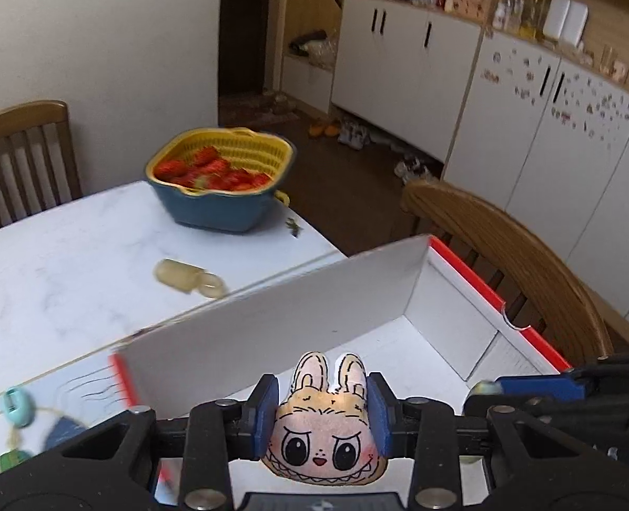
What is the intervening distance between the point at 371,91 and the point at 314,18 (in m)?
1.041

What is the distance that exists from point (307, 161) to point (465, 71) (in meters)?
1.041

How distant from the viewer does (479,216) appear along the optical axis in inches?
22.44

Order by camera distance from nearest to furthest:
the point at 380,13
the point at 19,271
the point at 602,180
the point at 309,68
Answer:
the point at 19,271 → the point at 602,180 → the point at 380,13 → the point at 309,68

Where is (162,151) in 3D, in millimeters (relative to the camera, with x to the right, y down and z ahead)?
(-204, -143, 492)

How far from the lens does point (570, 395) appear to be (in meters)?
0.164

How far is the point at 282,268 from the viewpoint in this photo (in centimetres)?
45.5

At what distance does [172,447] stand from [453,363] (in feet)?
1.082

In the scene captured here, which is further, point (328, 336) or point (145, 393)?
point (328, 336)

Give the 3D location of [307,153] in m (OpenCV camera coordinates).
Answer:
(-0.045, -0.629, 2.382)

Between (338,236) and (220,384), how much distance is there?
148.5cm

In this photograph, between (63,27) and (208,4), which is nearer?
(63,27)

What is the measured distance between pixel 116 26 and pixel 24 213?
628 mm

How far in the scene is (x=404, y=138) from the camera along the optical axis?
222.4cm

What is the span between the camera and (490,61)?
1.592 meters

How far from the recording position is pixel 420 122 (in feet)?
6.819

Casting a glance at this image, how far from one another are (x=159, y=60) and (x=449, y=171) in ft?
5.157

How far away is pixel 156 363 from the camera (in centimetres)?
24.6

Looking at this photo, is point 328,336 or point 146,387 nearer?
point 146,387

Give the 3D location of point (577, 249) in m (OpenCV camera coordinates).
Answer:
(1.223, -0.054, 1.547)

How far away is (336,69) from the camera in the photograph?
2.446m

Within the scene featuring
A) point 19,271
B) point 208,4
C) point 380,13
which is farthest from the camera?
point 380,13

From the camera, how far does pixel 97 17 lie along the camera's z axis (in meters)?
0.857
